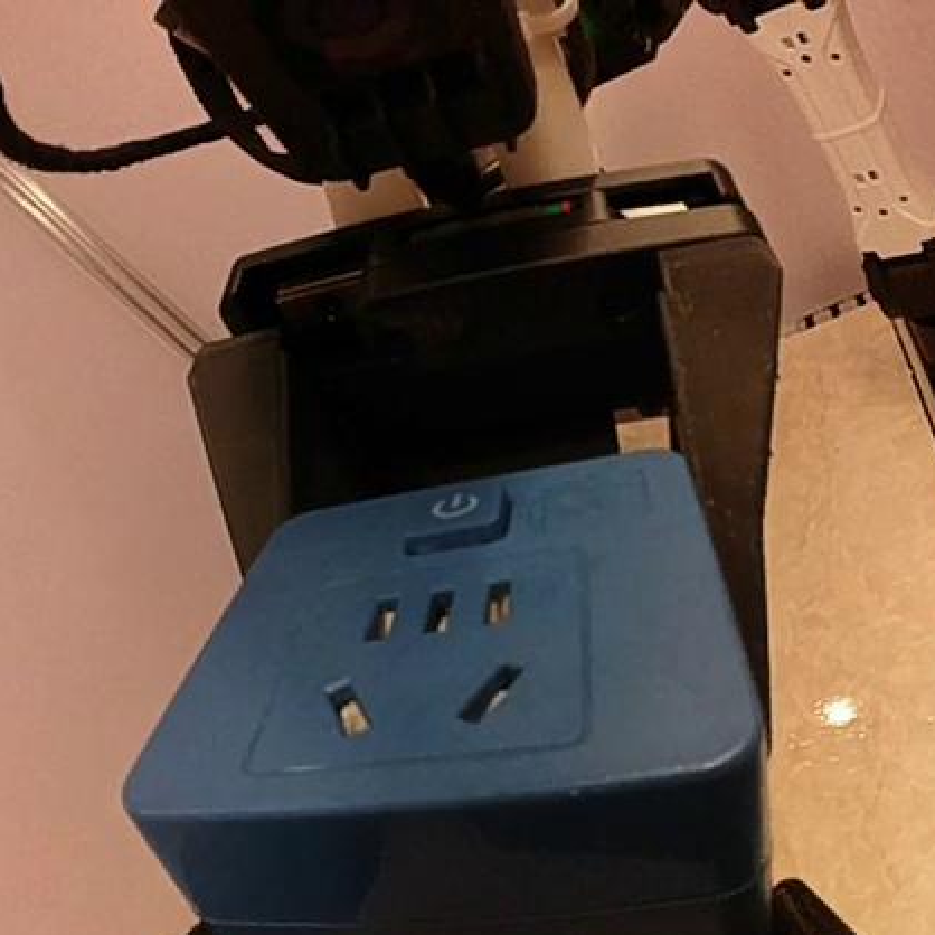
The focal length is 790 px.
If the robot picked up the small dark-blue button at column 452, row 513 and carried it over to the blue cube plug at column 455, row 761, would it move up or down in the image?
=> down
Hey, can you tell me whether the blue cube plug at column 455, row 761 is closer to the camera or farther from it than the small dark-blue button at column 452, row 513?
=> closer
